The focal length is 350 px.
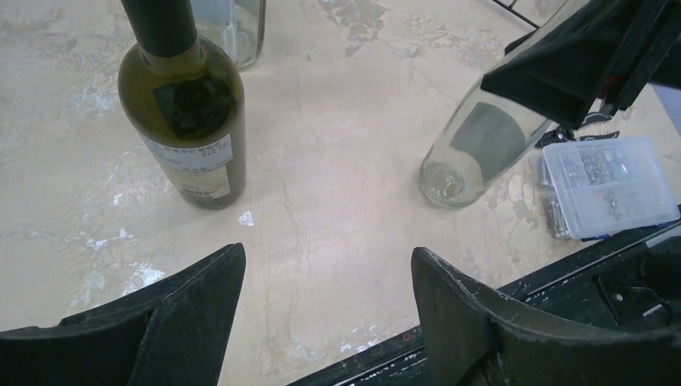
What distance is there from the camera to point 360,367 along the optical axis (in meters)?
0.380

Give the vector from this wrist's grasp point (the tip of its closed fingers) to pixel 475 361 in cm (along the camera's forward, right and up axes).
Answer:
(-7.1, 3.7, -1.3)

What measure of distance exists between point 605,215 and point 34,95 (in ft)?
2.343

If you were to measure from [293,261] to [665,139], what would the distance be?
2.259 feet

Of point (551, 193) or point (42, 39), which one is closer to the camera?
point (42, 39)

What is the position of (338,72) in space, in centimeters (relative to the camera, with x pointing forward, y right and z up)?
(47.4, -0.9, 16.6)

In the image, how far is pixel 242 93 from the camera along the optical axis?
9.38 inches

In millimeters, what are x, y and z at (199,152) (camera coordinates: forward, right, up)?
(227, -96, 28)

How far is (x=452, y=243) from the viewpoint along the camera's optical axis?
0.449 metres

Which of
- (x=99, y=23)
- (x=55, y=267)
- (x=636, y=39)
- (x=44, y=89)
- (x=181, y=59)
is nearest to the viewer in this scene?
(x=181, y=59)

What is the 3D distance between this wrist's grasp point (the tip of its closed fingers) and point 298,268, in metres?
0.254

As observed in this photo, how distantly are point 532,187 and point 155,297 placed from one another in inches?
20.87

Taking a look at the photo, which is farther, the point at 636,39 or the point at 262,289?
the point at 262,289

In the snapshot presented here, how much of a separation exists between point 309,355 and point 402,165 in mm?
256

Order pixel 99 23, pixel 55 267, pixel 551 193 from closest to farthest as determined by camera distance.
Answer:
pixel 55 267 → pixel 99 23 → pixel 551 193

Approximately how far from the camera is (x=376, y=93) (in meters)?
0.481

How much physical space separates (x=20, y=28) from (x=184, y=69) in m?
0.359

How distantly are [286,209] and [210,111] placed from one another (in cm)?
20.6

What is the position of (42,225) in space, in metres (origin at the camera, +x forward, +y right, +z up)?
(0.337, -0.297, -0.030)

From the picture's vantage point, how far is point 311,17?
19.20 inches

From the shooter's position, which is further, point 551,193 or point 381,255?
point 551,193

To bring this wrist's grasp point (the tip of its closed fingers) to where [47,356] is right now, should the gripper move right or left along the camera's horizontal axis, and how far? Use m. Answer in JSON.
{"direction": "left", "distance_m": 0.036}

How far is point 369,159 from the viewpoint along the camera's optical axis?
450mm

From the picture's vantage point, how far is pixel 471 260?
1.474ft

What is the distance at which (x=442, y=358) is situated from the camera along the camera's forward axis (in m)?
0.103

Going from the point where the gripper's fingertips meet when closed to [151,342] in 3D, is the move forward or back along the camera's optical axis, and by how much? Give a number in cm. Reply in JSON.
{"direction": "back", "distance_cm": 7.3}

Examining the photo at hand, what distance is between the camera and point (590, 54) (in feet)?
0.744
